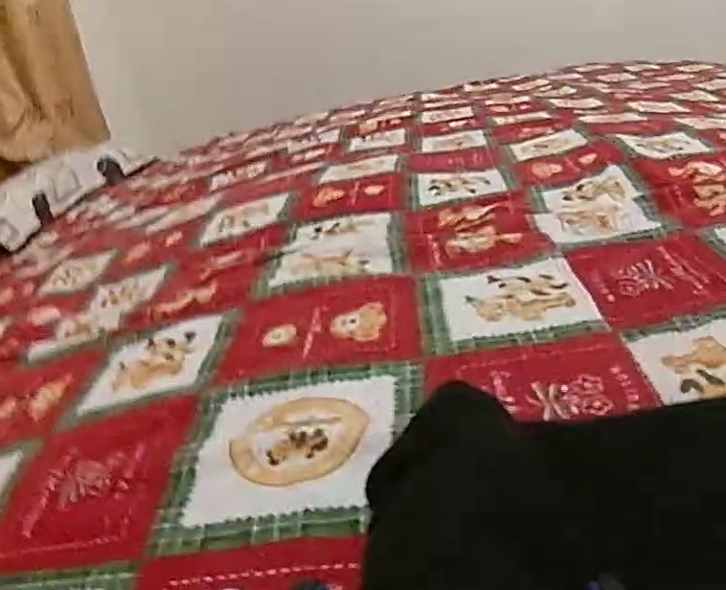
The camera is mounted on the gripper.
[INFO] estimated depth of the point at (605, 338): 236 mm.
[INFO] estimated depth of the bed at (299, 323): 303 mm.
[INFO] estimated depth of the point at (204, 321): 336 mm.
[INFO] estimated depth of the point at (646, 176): 415 mm.
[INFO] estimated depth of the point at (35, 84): 1411 mm.
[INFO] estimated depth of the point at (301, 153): 816 mm.
